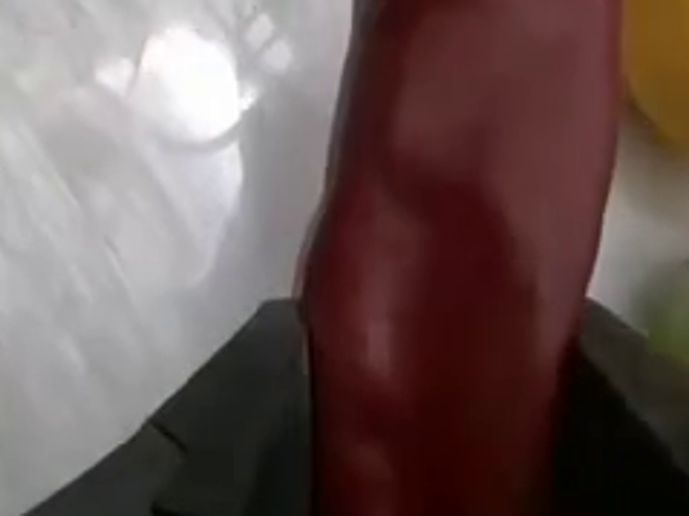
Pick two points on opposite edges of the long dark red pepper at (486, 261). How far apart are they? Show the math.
Physical size ~ 2.7 cm
Endpoints: (311, 242), (589, 273)
Size in the image = sqrt((589 - 311)**2 + (273 - 242)**2) = 280 px
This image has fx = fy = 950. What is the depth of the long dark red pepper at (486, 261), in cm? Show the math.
Depth = focal length * physical size / size in the image = 950 * 2.7 / 280 = 9.2 cm
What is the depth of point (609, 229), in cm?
19.8
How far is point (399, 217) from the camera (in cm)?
9.2
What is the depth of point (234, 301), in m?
0.183
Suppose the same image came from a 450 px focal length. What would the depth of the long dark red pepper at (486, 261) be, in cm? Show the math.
Depth = focal length * physical size / size in the image = 450 * 2.7 / 280 = 4.3 cm
